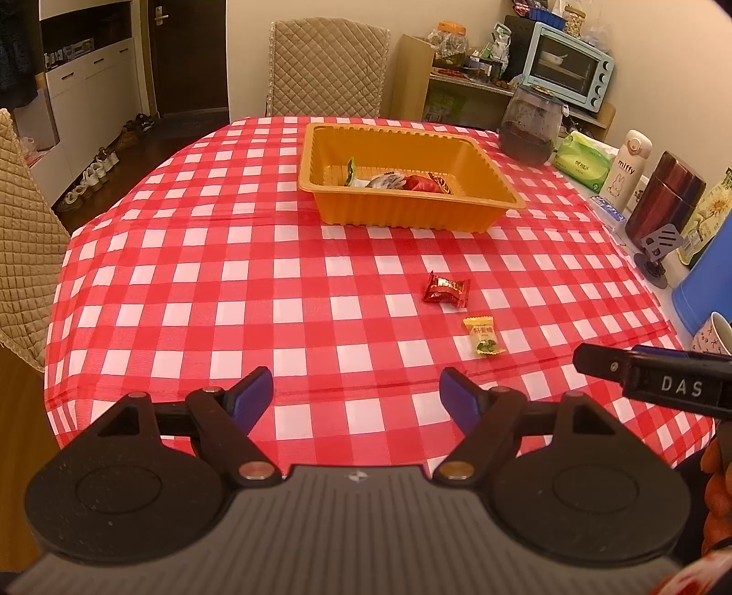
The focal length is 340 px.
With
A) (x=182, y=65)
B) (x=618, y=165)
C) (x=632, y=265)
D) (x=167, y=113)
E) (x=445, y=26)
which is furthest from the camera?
(x=167, y=113)

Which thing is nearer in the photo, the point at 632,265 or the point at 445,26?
the point at 632,265

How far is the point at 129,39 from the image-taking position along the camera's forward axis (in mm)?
1756

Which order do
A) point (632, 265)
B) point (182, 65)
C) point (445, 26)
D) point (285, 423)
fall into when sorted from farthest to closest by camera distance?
point (182, 65), point (445, 26), point (632, 265), point (285, 423)

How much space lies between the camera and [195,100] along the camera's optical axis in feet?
8.319

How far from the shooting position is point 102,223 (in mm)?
387

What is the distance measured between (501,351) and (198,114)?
10.581 feet

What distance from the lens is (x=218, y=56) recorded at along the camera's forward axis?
2.255m

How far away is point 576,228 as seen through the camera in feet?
1.568

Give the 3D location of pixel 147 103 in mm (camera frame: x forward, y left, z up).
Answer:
(2334, 1912, 1694)

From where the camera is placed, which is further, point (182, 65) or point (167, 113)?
point (167, 113)

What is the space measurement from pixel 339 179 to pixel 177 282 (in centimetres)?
27.7

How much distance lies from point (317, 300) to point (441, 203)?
18.0 cm

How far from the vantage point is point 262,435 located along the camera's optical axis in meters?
0.233

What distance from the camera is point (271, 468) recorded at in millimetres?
60

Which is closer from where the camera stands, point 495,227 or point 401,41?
point 495,227

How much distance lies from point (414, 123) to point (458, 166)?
9.63 inches

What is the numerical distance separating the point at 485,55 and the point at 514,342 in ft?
4.603

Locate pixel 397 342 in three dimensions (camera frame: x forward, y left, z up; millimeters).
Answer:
(304, -37, -48)

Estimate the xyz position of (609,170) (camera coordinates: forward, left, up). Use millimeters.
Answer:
(570, -561, 262)

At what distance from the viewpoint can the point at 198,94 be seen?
98.24 inches

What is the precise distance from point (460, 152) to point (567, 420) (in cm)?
52.2

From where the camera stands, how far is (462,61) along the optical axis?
1.072 metres
